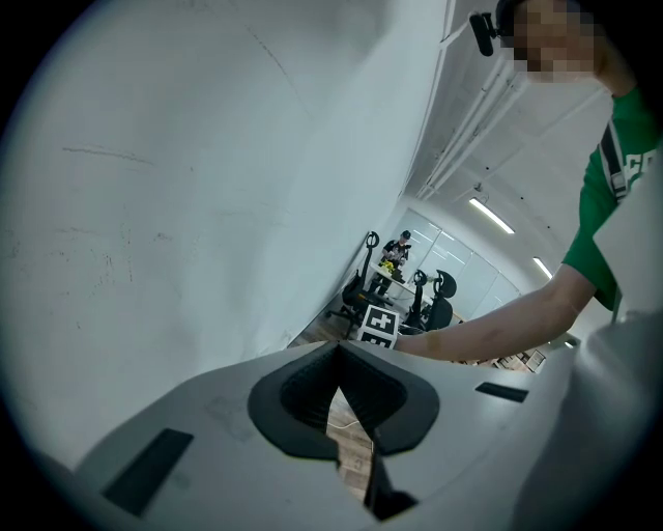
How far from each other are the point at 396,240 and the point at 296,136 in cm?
400.2

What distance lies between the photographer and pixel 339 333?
1632 millimetres

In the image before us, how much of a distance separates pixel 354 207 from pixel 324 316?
1.381 metres

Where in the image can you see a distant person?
[396,250]

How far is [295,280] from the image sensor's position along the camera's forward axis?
56.8 cm

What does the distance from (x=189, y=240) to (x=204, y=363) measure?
334 millimetres

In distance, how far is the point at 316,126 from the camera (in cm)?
22.1

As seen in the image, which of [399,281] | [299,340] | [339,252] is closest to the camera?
[339,252]

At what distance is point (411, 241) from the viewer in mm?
3713

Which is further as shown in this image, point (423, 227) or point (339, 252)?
point (423, 227)

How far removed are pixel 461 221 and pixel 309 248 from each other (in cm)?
443.2

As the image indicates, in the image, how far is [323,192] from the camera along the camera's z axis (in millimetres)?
390

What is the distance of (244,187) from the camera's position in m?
0.189

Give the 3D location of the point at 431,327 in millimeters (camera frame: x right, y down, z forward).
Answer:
(691, 436, 959)

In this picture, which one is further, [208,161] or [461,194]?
[461,194]

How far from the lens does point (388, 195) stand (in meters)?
1.484

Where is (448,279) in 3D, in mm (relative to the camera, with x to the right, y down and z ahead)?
(750, 91, 891)

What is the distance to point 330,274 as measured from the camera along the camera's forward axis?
3.664ft
